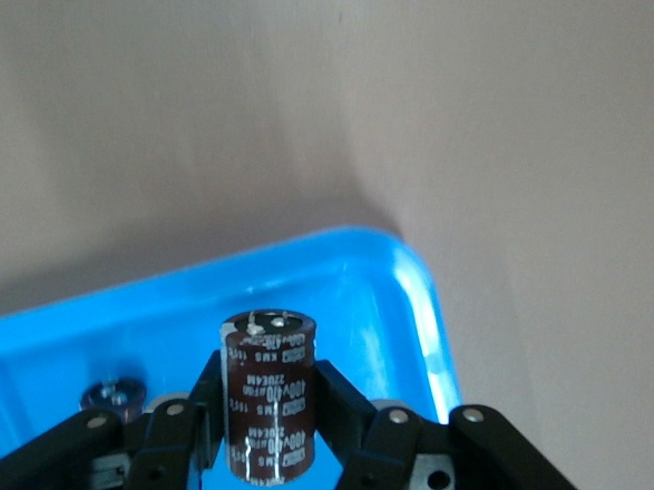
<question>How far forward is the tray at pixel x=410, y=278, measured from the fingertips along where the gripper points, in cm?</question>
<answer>~1.4cm</answer>
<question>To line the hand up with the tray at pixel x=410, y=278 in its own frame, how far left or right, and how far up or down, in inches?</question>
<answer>Right: 2.2in and up: 1.6in</answer>
